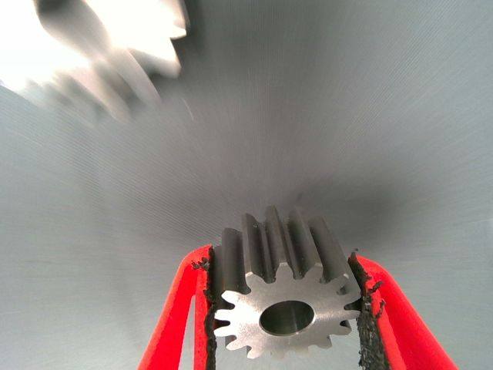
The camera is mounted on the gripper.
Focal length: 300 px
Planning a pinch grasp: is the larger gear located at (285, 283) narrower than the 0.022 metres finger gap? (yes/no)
no
